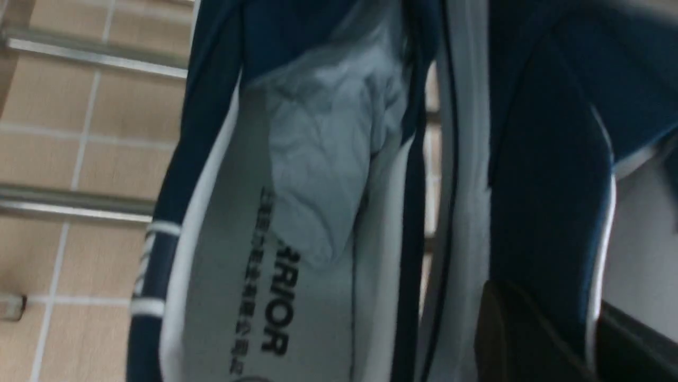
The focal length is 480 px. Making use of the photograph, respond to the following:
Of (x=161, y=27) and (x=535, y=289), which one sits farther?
(x=161, y=27)

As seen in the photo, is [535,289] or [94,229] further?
[94,229]

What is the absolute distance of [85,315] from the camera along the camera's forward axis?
23.7cm

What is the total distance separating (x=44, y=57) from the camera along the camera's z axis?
27.3 cm

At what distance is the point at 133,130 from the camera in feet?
0.90

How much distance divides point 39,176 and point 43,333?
8.2 cm

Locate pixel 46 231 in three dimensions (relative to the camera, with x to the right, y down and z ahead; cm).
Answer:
(-15.0, 1.8, 24.4)

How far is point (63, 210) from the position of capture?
9.49 inches

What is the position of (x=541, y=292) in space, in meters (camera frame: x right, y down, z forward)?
(0.043, 0.021, 0.104)

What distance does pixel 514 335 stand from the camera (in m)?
0.09

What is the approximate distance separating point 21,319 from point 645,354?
25.3cm

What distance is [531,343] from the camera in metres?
0.09

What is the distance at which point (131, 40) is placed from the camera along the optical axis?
298 millimetres

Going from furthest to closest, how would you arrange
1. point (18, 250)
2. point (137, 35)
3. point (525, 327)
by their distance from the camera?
point (137, 35) > point (18, 250) > point (525, 327)

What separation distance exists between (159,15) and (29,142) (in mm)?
113

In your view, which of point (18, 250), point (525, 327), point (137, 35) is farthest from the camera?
point (137, 35)

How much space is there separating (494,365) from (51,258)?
8.96 inches

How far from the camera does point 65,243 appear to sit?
0.804 feet

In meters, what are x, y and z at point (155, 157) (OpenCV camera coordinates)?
(-0.106, -0.022, 0.274)

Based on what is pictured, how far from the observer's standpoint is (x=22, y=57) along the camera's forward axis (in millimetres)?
271

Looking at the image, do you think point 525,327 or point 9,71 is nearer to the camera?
point 525,327

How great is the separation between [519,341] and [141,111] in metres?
0.25

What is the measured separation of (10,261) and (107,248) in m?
0.04
